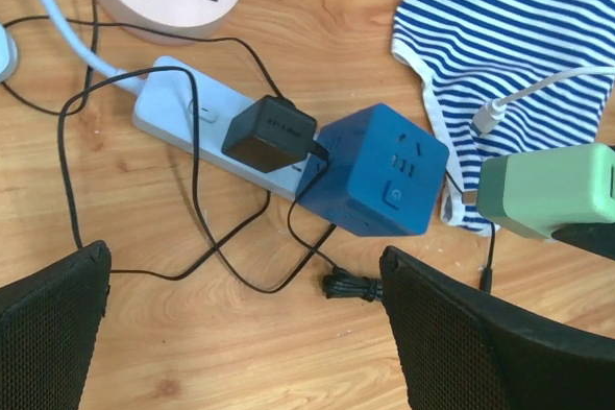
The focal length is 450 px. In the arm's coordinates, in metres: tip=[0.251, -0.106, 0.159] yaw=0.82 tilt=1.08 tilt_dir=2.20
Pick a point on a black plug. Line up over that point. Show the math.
Black plug: pixel (268, 139)
Going straight down, the gripper lands at: (165, 259)
Gap right in the image ≈ 0.036 m
Gap up in the image ≈ 0.061 m
Image right, in the arm's axes = (cos(yaw), sin(yaw)) = (cos(0.82), sin(0.82)) = (0.682, 0.731)
Image up, in the arm's axes = (-sin(yaw), cos(yaw)) = (-0.731, 0.682)
Move = gap right × image right + gap up × image up = 0.036 × (0.682, 0.731) + 0.061 × (-0.731, 0.682) = (-0.020, 0.068) m
Goal = tip + move = (0.251, -0.106) + (-0.020, 0.068) = (0.231, -0.038) m
Distance to move = √((-0.020)² + 0.068²) = 0.071 m
Lined up before the move (within 0.02 m)? 0.071 ≥ 0.02, so no
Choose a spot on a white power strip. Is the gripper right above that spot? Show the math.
White power strip: pixel (161, 115)
Going straight down, the gripper lands at: (165, 259)
Gap right in the image ≈ -0.013 m
Gap up in the image ≈ 0.082 m
Image right, in the arm's axes = (cos(yaw), sin(yaw)) = (cos(0.82), sin(0.82)) = (0.682, 0.731)
Image up, in the arm's axes = (-sin(yaw), cos(yaw)) = (-0.731, 0.682)
Move = gap right × image right + gap up × image up = -0.013 × (0.682, 0.731) + 0.082 × (-0.731, 0.682) = (-0.069, 0.046) m
Goal = tip + move = (0.251, -0.106) + (-0.069, 0.046) = (0.182, -0.060) m
Distance to move = √((-0.069)² + 0.046²) = 0.083 m
Lined up (within 0.02 m)? 0.083 ≥ 0.02, so no
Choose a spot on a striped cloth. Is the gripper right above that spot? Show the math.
Striped cloth: pixel (511, 16)
Going straight down, the gripper lands at: (165, 259)
Gap right in the image ≈ 0.286 m
Gap up in the image ≈ 0.219 m
Image right, in the arm's axes = (cos(yaw), sin(yaw)) = (cos(0.82), sin(0.82)) = (0.682, 0.731)
Image up, in the arm's axes = (-sin(yaw), cos(yaw)) = (-0.731, 0.682)
Move = gap right × image right + gap up × image up = 0.286 × (0.682, 0.731) + 0.219 × (-0.731, 0.682) = (0.035, 0.358) m
Goal = tip + move = (0.251, -0.106) + (0.035, 0.358) = (0.286, 0.252) m
Distance to move = √(0.035² + 0.358²) = 0.360 m
Lined up (within 0.02 m)? 0.360 ≥ 0.02, so no
